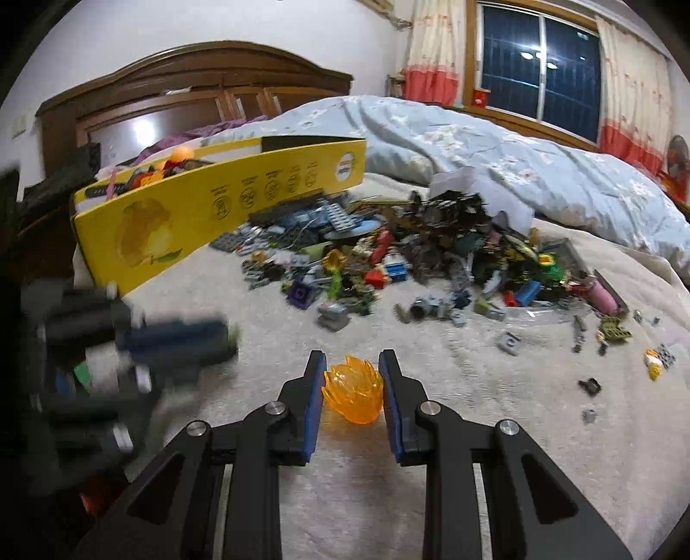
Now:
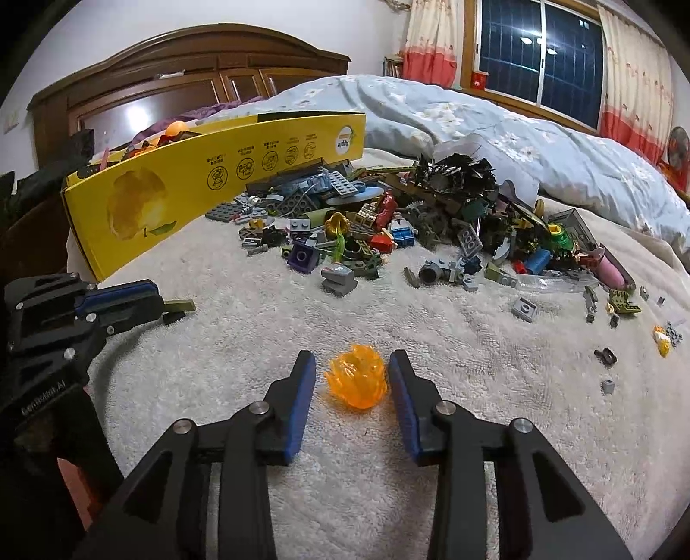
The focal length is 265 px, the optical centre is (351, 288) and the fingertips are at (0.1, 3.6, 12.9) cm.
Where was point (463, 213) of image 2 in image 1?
[456, 247]
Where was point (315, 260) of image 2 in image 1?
[312, 297]
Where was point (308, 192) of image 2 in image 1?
[308, 226]
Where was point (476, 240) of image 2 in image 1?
[467, 275]
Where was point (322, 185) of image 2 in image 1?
[320, 219]
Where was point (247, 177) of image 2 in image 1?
[250, 206]
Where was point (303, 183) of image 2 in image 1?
[303, 216]
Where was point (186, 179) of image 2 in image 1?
[191, 209]
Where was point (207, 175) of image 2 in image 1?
[211, 205]
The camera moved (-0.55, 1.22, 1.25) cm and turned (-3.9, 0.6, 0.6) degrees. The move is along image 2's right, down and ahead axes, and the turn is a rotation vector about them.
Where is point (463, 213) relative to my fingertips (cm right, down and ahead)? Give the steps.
In image 1: (456, 247)
Lens distortion: too large to triangulate
Depth by eye: about 20.8 cm
Right of the camera: about 9.7 cm
Down from the camera: about -6.5 cm
Offset = (right, down, depth) - fingertips = (9.7, -6.5, 20.8) - (0.1, 3.6, 12.9) = (9.6, -10.1, 7.9) cm
Would closing now pinch that exact spot? no
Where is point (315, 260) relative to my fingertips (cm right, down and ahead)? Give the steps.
In image 1: (312, 297)
Lens distortion: small
Corrected for the turn = (312, 297) rotated by (3.9, -0.6, -0.6) degrees = (309, 279)
Disparity in y = 279 - 260 = 19 px
Pixels from centre = 279 - 288 = -9 px
Depth = (focal length * move down - pixels from centre * move ahead) / disparity = (265 * 1.22 - (-9) * 1.25) / 19 = (323.3 - (-11.25)) / 19 = 334.55 / 19 = 17.6 cm
Right of the camera = (x - centre x) * depth / focal length = (315 - 351) * 17.6 / 265 = -2.4 cm
Down from the camera = (y - centre y) * depth / focal length = (260 - 288) * 17.6 / 265 = -1.9 cm
Offset = (right, down, depth) - fingertips = (-2.4, -1.9, 17.6) - (0.1, 3.6, 12.9) = (-2.5, -5.5, 4.7) cm
Would closing now pinch that exact spot? no
